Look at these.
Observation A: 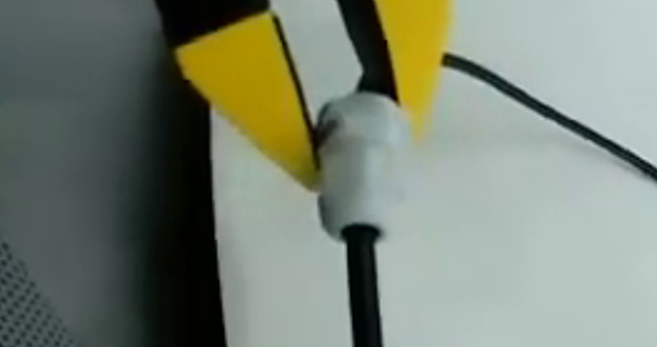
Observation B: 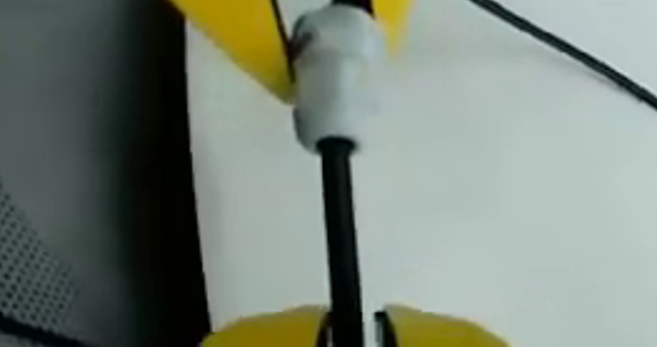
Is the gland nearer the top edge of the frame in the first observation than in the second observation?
No
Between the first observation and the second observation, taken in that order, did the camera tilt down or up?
Down
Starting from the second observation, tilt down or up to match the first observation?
Up
